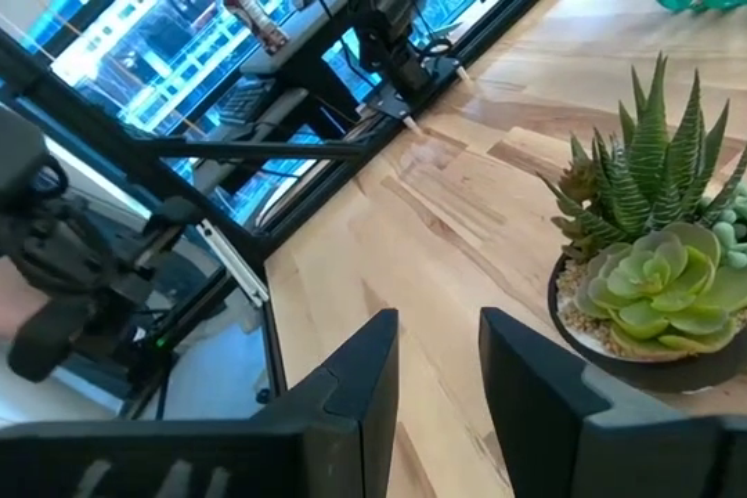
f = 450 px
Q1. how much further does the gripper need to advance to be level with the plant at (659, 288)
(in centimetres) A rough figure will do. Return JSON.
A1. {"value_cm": 8}

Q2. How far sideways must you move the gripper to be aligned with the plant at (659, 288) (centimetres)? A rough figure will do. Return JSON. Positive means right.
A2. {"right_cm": 10}

